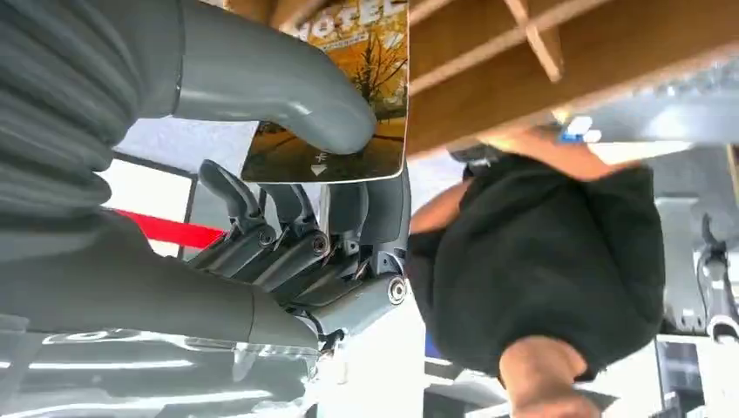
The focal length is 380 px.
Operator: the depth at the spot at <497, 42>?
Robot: Approximately 13.7 cm.
